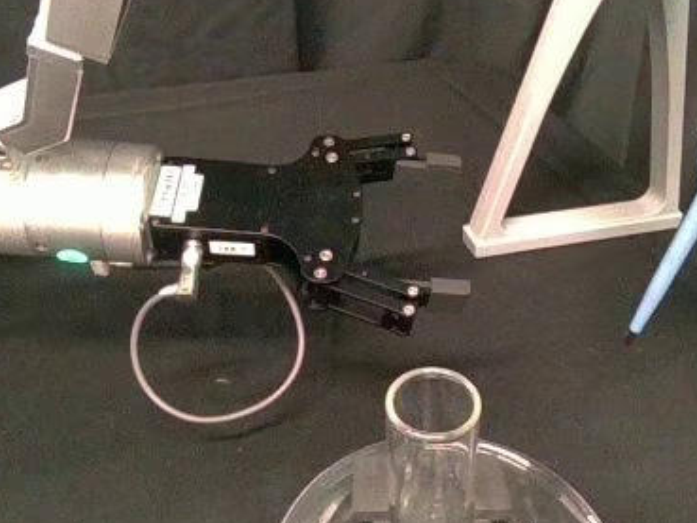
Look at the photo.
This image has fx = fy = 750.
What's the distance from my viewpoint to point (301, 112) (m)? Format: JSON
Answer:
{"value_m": 0.70}
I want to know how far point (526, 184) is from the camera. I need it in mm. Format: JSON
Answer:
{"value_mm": 590}
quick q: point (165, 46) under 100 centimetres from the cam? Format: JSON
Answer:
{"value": true}
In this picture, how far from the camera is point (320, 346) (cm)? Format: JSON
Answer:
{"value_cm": 44}
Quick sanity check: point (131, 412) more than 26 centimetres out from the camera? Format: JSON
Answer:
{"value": true}
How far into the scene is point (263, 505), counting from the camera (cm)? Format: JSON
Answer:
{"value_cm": 35}
